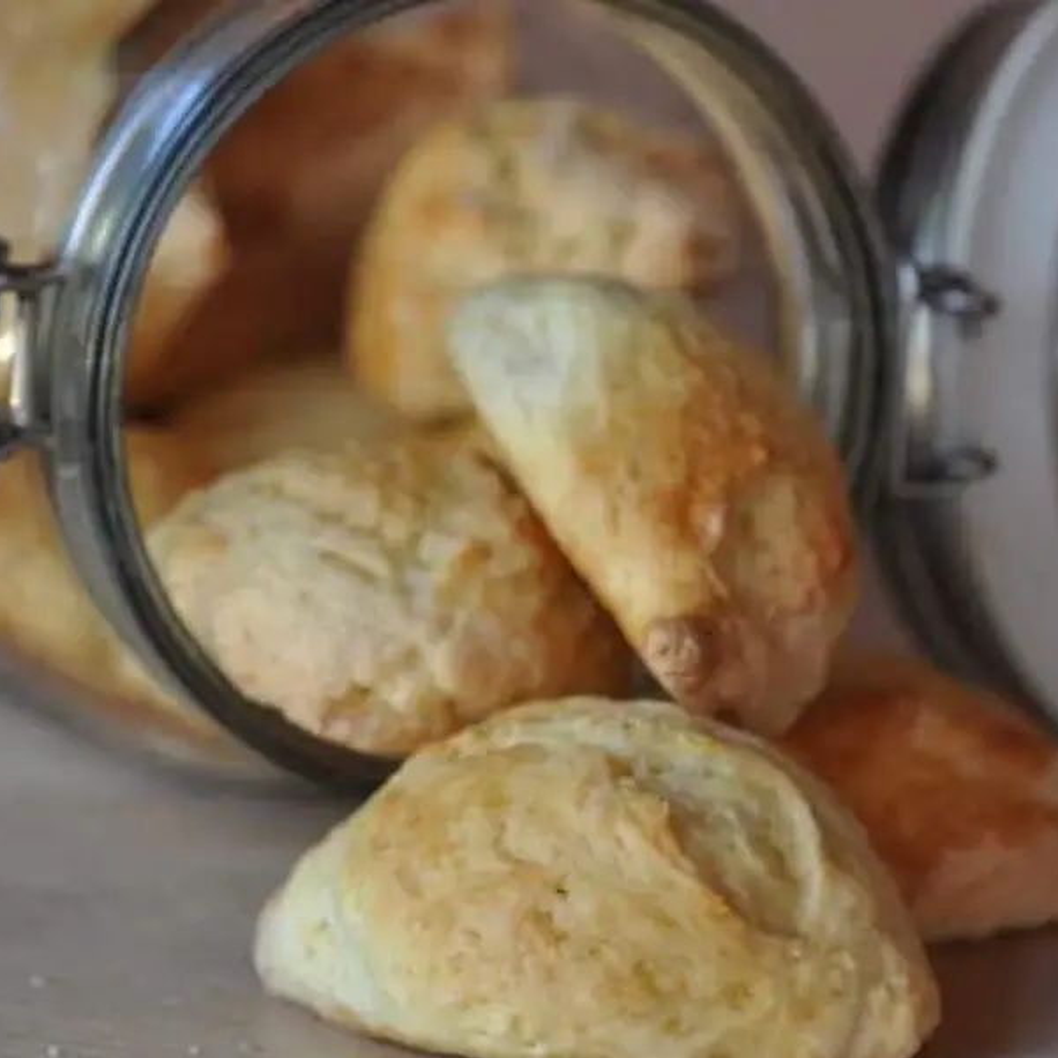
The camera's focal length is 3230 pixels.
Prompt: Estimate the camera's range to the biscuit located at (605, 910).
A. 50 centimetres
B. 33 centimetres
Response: B

